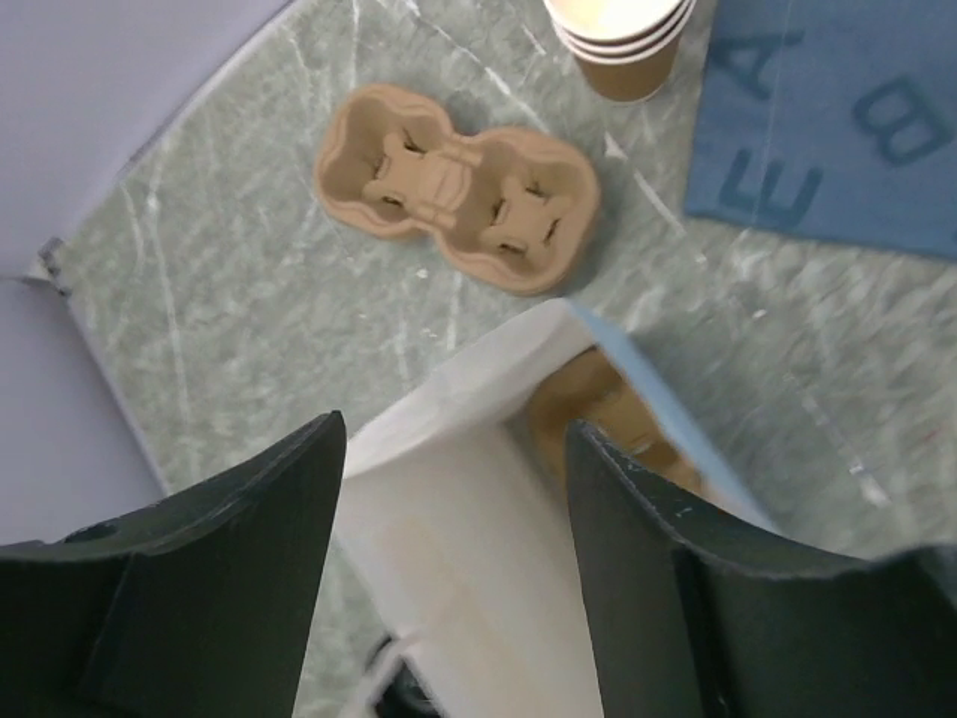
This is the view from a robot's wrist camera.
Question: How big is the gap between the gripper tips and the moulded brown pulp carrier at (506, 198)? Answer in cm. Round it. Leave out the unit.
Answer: 33

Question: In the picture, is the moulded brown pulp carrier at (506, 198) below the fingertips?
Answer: no

